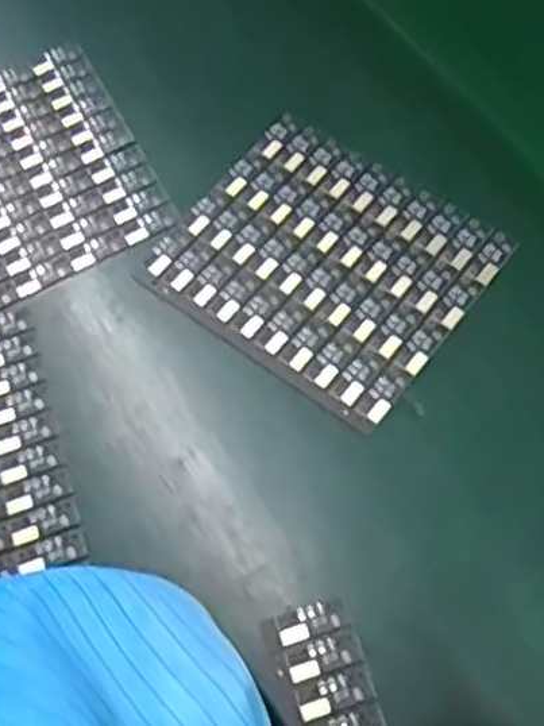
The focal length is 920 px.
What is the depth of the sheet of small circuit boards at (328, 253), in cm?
31.1
